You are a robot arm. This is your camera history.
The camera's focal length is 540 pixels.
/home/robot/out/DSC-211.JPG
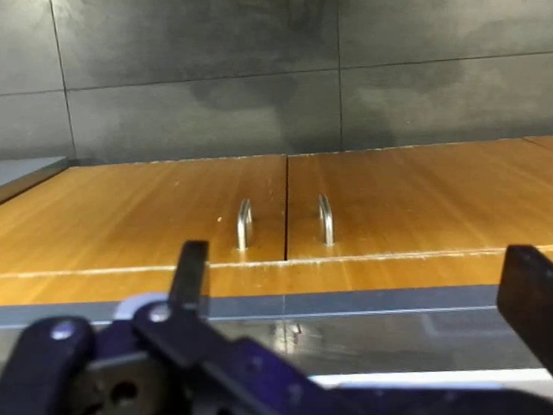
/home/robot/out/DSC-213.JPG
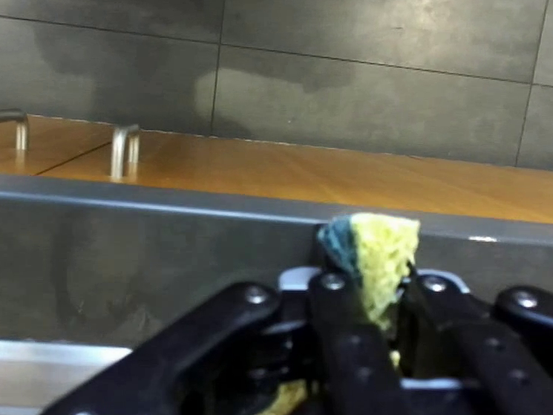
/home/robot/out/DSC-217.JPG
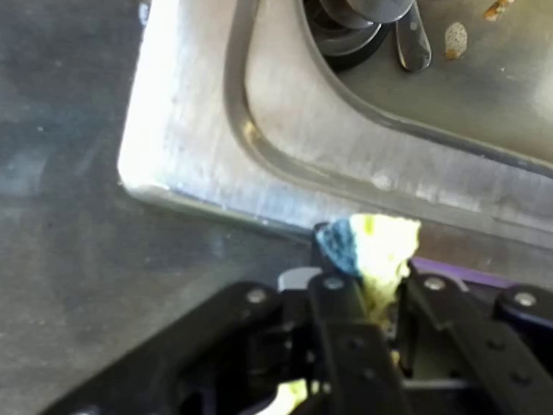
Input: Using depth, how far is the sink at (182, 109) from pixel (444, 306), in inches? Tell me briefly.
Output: Around 3.3 inches.
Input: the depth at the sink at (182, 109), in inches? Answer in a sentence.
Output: I'd estimate 5.8 inches.
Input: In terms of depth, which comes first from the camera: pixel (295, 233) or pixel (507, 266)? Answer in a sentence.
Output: Pixel (295, 233) is closer to the camera.
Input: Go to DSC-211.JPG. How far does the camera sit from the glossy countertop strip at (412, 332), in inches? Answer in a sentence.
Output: The camera is 14.9 inches from the glossy countertop strip at (412, 332).
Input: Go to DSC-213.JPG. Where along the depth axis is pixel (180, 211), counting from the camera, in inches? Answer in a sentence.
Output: The camera is 6.7 inches from pixel (180, 211).
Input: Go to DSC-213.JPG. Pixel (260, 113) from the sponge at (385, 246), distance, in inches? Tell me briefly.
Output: Best guess: 35.2 inches.
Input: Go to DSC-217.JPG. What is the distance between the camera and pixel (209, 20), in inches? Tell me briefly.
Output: Roughly 5.7 inches from the viewpoint.
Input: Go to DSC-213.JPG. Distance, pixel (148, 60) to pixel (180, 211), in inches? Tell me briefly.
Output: Estimated: 34.3 inches.
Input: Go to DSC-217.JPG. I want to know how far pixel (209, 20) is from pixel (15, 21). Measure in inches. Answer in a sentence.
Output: I get 1.9 inches.
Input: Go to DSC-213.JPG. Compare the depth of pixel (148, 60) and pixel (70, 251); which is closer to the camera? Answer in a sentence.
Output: Pixel (70, 251) sits closer.
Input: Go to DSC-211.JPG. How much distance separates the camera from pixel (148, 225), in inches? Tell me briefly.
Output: About 27.8 inches from the camera.
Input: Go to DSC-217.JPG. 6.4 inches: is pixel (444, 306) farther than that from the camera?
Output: Nope
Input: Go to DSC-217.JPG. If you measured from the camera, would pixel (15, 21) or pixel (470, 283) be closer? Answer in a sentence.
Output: That's pixel (15, 21).
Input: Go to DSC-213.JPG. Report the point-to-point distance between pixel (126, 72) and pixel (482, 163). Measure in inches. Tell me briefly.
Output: Around 27.9 inches, point to point.
